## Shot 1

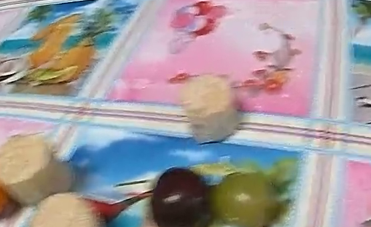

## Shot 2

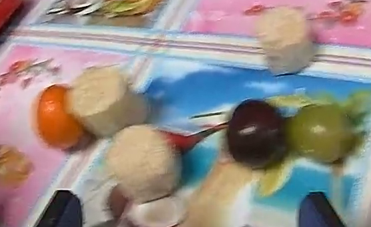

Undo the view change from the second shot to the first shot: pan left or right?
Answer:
left
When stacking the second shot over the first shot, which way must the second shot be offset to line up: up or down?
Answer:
down
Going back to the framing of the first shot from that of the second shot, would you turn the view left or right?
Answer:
right
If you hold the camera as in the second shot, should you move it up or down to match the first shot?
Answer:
up
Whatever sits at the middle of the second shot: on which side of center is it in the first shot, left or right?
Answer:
left
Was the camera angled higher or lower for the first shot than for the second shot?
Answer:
higher
